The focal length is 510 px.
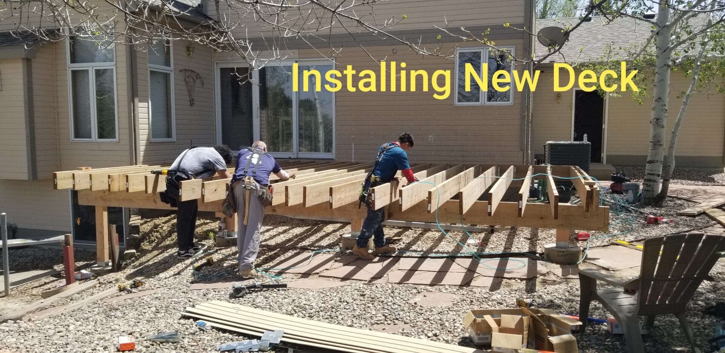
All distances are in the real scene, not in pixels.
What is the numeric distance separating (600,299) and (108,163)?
8.67m

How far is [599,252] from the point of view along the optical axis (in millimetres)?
6730

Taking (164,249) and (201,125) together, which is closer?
(164,249)

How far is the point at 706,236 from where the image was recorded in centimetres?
380

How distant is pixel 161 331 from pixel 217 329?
0.47m

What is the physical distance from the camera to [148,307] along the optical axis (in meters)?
5.18

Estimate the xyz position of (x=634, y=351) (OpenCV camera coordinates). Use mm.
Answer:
(1922, 1234, 3627)

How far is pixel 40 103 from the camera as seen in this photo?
9602 mm

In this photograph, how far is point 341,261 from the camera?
6684 millimetres

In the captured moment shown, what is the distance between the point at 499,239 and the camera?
7.79m

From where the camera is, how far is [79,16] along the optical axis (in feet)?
31.7

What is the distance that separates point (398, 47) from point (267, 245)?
16.1ft

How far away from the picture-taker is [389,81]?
1046 centimetres

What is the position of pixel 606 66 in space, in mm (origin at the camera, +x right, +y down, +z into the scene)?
(5179, -2335, 10922)

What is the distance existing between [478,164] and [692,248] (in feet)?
19.7

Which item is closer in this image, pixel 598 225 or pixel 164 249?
pixel 598 225

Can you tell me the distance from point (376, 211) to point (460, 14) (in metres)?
5.45

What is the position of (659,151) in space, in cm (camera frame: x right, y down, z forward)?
(566, -48, 979)

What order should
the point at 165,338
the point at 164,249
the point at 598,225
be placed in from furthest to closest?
1. the point at 164,249
2. the point at 598,225
3. the point at 165,338

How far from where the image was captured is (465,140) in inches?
400

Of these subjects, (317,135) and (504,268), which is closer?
(504,268)

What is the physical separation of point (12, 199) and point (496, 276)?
392 inches

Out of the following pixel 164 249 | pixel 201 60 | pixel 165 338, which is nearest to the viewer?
pixel 165 338
